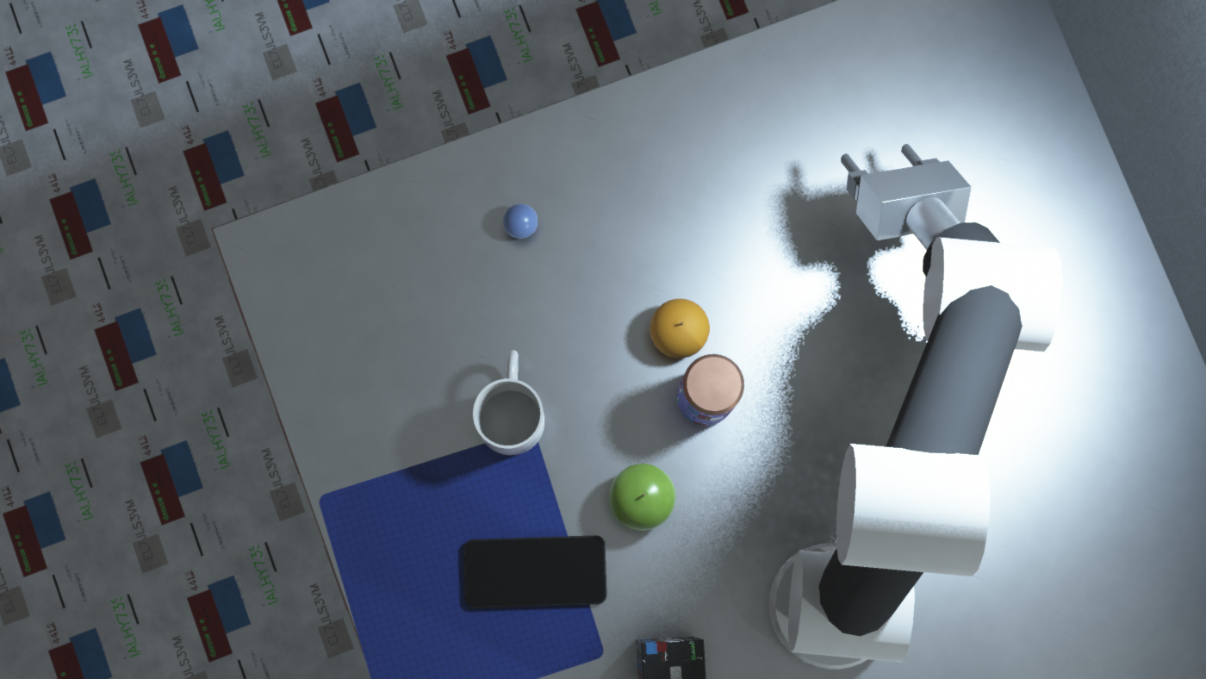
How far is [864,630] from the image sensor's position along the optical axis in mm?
1759

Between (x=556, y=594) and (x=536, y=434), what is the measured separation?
0.19 m

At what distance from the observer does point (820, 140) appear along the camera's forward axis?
2049mm

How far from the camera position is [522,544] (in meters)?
1.97

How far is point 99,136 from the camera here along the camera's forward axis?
2836 millimetres

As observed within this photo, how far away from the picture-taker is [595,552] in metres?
1.97

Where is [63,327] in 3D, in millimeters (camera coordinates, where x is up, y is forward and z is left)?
(20, 2791, 853)

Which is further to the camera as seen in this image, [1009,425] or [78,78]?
[78,78]

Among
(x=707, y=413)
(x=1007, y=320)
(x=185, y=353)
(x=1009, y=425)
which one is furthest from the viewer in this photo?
(x=185, y=353)

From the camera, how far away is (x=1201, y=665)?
1.97m

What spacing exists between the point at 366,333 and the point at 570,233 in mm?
260

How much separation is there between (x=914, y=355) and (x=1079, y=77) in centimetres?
38.6

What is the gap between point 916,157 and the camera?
1929 millimetres

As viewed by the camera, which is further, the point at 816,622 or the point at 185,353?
the point at 185,353

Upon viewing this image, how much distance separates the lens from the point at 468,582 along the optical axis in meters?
1.96

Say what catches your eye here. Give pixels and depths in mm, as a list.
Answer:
- phone [535, 571]: 1963 mm
- can [710, 389]: 1882 mm

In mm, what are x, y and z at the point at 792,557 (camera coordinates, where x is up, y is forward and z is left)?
(-241, 1953, -209)

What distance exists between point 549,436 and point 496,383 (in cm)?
11.6
